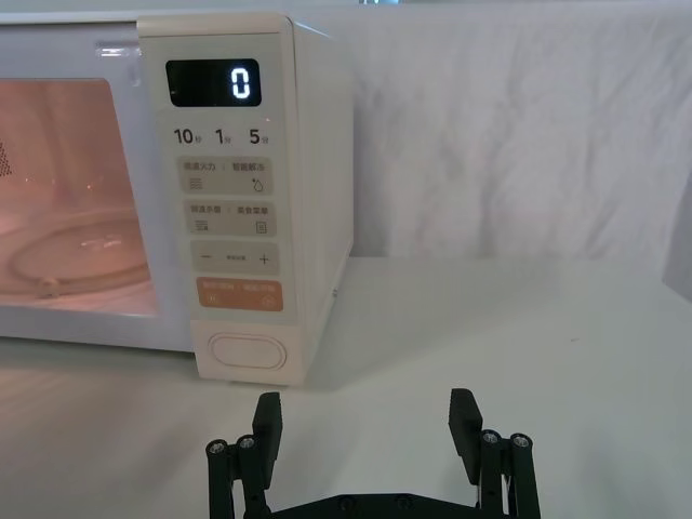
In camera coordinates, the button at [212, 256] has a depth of 11 inches.
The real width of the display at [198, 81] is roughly 1 inch.
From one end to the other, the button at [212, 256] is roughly 2 inches.
